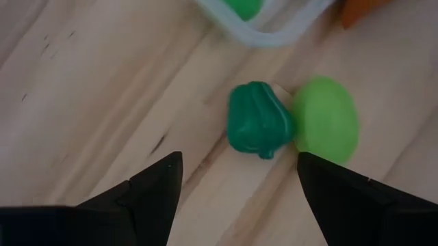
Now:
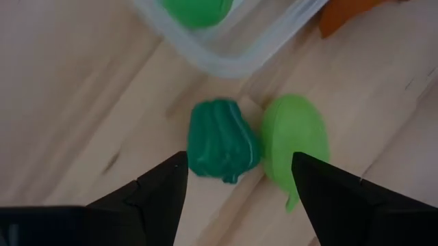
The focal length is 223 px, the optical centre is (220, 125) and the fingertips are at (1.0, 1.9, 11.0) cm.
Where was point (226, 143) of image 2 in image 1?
[263, 118]
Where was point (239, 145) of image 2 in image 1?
[275, 120]
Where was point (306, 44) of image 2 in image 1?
[329, 38]
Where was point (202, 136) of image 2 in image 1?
[242, 112]
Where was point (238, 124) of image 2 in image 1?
[273, 101]
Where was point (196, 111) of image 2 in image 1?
[234, 92]
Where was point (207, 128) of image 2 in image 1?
[245, 105]
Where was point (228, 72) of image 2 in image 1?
[268, 41]
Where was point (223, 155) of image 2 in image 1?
[261, 128]
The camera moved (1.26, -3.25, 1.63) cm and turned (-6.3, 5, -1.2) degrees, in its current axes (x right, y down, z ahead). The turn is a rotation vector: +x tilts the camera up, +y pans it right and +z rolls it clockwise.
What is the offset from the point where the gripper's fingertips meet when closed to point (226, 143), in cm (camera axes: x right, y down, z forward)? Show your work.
Same point in image 1: (263, 118)
Lens distortion: small
Corrected for the turn = (263, 118) rotated by (6.3, -5, 1.2) degrees = (244, 94)
Parallax in y = 94 - 143 = -49 px
Pixels from centre = 94 - 125 = -31 px
Depth = (focal length · move down - pixels from centre · move ahead) / parallax = (223 · (-3.25) - (-31) · 1.63) / (-49) = (-724.75 - (-50.53)) / (-49) = -674.22 / (-49) = 13.8 cm
Right of the camera = (x - centre x) · depth / focal length = (226 - 220) · 13.8 / 223 = 0.4 cm
Down from the camera = (y - centre y) · depth / focal length = (143 - 125) · 13.8 / 223 = 1.1 cm
From the fingertips = (right, down, depth) - fingertips = (0.4, 1.1, 13.8) - (1.0, 1.9, 11.0) = (-0.6, -0.8, 2.8) cm
If I closed now, would that point be between the fingertips? no
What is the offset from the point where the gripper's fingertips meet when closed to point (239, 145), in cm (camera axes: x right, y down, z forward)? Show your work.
Same point in image 1: (275, 120)
Lens distortion: small
Corrected for the turn = (275, 120) rotated by (6.3, -5, 1.2) degrees = (255, 97)
Parallax in y = 97 - 145 = -48 px
Pixels from centre = 97 - 125 = -28 px
Depth = (focal length · move down - pixels from centre · move ahead) / parallax = (223 · (-3.25) - (-28) · 1.63) / (-48) = (-724.75 - (-45.64)) / (-48) = -679.11 / (-48) = 14.1 cm
Right of the camera = (x - centre x) · depth / focal length = (239 - 220) · 14.1 / 223 = 1.2 cm
Down from the camera = (y - centre y) · depth / focal length = (145 - 125) · 14.1 / 223 = 1.3 cm
From the fingertips = (right, down, depth) - fingertips = (1.2, 1.3, 14.1) - (1.0, 1.9, 11.0) = (0.2, -0.6, 3.1) cm
If I closed now, would that point be between the fingertips? no
